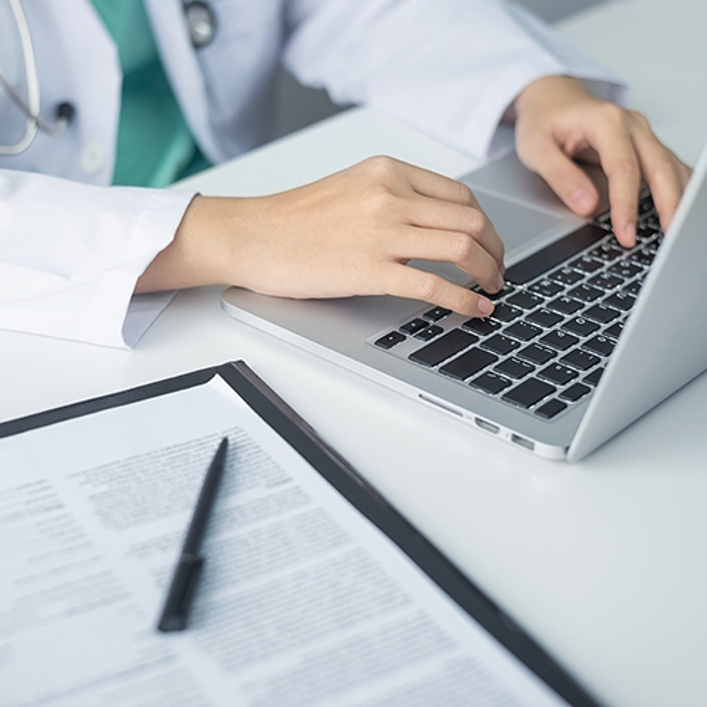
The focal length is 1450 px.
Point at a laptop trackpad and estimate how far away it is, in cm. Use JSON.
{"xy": [510, 231], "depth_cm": 114.4}
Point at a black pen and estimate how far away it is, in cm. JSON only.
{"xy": [192, 550], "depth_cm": 81.9}
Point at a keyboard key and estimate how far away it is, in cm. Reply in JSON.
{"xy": [444, 348], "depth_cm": 98.2}
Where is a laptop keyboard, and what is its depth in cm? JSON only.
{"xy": [539, 320], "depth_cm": 101.1}
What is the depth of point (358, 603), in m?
0.802
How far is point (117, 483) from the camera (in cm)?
87.3
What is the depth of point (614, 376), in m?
0.853
